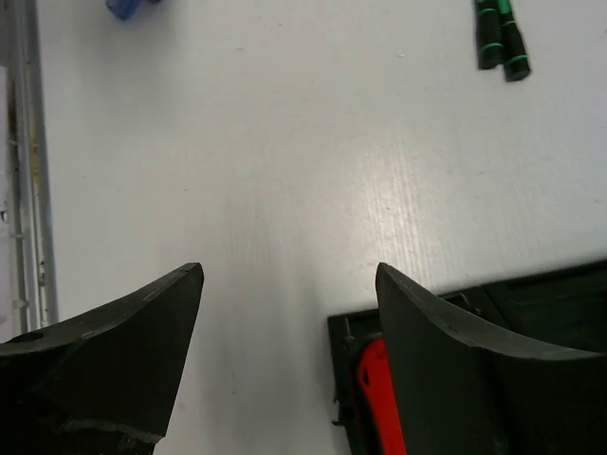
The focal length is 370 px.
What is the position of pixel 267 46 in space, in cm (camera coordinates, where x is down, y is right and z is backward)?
(-17.7, -3.4, -35.1)

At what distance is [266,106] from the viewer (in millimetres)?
344

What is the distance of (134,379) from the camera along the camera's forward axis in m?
0.092

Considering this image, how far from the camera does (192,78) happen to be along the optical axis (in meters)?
0.354

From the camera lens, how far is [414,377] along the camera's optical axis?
0.102 m

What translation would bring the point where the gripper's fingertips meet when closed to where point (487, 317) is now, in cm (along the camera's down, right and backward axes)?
(4.1, 13.2, -10.4)

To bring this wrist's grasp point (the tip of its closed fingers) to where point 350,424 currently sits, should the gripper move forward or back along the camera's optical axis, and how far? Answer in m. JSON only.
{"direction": "forward", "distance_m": 0.084}

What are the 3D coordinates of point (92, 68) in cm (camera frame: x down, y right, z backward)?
(-16.4, -21.0, -36.6)

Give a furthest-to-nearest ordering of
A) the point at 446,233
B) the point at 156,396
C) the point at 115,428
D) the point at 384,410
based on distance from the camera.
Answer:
the point at 446,233, the point at 384,410, the point at 156,396, the point at 115,428

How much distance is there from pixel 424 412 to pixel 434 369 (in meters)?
0.016

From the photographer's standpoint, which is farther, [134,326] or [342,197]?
[342,197]

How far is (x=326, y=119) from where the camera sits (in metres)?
0.337

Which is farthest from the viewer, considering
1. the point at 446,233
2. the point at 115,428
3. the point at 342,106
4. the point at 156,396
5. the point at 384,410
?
the point at 342,106

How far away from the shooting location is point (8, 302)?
1.109 ft

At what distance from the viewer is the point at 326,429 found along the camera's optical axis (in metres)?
0.306

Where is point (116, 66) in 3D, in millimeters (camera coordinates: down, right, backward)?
(-164, -185, -363)

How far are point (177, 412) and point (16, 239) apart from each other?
22.4 centimetres

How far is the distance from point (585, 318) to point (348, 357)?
195 millimetres

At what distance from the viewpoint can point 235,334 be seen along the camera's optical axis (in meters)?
0.322

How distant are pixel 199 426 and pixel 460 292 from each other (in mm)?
243

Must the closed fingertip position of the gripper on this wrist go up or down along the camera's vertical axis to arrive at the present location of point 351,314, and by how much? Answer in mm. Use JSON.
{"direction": "down", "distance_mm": 46}

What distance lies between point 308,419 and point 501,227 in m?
0.229

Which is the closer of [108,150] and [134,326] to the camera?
[134,326]

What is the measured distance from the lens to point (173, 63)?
0.358 metres

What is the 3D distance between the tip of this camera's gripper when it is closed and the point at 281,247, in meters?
0.178

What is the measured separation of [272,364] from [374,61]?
0.286 metres

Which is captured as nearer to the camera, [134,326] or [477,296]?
[134,326]
